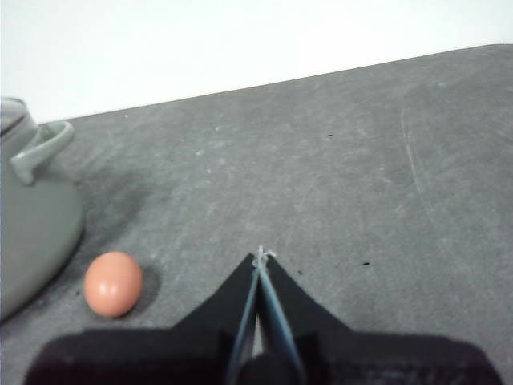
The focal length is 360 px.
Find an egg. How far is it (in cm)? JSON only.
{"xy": [113, 283], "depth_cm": 27.2}
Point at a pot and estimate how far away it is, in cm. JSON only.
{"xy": [32, 216], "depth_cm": 29.8}
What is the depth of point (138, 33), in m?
0.698
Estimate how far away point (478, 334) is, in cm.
22.2
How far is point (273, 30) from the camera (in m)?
0.691
